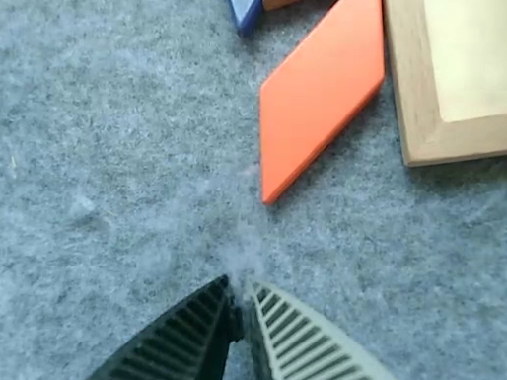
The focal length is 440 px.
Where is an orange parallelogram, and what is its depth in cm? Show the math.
Pixel: (323, 90)
Opposite edges: (286, 58), (351, 118)
Size in pixels = √((351 - 286)² + (118 - 58)²) = 88 px
Real size ≈ 2.5 cm
Depth = focal length × real size / size in pixels = 440 × 2.5 / 88 = 12.5 cm
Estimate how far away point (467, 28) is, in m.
0.128
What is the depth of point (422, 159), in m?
0.122
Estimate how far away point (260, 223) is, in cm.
13.6
